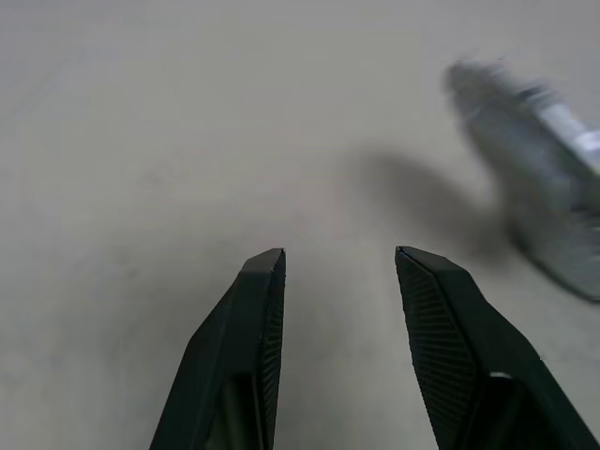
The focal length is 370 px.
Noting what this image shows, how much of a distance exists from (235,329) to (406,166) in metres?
0.16

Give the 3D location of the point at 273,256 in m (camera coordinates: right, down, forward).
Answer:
(-0.006, 0.008, 0.092)

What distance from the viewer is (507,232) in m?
0.18

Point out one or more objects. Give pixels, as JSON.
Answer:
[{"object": "lid", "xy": [534, 206]}]

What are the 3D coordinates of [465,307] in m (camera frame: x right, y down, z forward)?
(0.031, 0.015, 0.068)

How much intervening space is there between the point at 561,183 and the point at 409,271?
0.06 meters

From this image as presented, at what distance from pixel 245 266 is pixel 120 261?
8.3cm

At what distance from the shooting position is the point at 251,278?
0.255 ft

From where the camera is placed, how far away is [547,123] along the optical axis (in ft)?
0.35

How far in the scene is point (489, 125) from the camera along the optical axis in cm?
12.5

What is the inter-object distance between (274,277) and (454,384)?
41 millimetres

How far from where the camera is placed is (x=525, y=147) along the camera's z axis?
11.6 cm

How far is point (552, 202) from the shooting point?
11.9cm

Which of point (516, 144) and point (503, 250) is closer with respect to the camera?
point (516, 144)

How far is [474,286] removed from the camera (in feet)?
0.24

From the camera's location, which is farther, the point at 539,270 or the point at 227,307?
the point at 539,270

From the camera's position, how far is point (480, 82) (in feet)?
0.41

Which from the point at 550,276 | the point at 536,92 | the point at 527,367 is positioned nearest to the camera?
the point at 527,367
